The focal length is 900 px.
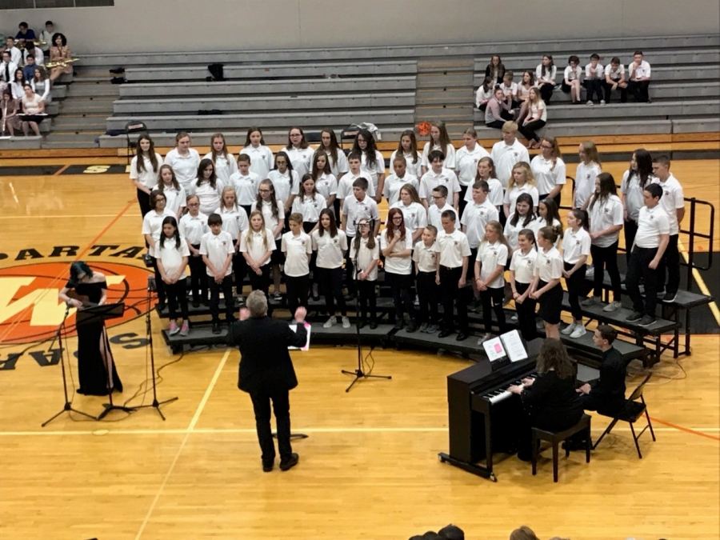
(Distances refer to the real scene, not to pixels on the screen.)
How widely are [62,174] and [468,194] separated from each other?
1148 cm

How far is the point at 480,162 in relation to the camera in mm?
9789

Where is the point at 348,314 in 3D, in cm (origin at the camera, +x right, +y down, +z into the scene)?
(-14, 53, 1067)

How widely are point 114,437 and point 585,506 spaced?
4250 mm

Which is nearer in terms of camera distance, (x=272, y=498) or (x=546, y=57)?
(x=272, y=498)

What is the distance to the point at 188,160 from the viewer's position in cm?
1107

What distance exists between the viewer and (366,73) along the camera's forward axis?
70.0 feet

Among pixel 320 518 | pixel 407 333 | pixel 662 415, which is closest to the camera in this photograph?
pixel 320 518

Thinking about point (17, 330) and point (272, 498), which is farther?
point (17, 330)

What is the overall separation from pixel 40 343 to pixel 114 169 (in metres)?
9.28

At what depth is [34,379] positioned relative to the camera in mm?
9586

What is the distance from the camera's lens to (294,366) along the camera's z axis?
31.8 ft

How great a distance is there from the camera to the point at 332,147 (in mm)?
10789

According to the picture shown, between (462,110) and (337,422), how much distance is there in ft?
43.4

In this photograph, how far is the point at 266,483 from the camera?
7.49 m

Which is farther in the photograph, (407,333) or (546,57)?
(546,57)

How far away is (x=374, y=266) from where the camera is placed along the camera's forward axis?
963cm

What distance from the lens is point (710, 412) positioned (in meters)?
8.32

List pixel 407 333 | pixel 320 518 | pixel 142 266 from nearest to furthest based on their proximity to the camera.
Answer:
pixel 320 518, pixel 407 333, pixel 142 266

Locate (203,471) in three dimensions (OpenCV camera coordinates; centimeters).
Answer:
(-133, 172, 769)

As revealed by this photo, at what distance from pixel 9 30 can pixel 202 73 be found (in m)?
5.28

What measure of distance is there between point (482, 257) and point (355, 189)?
168 centimetres

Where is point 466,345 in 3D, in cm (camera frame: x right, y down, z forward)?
(111, 79, 944)
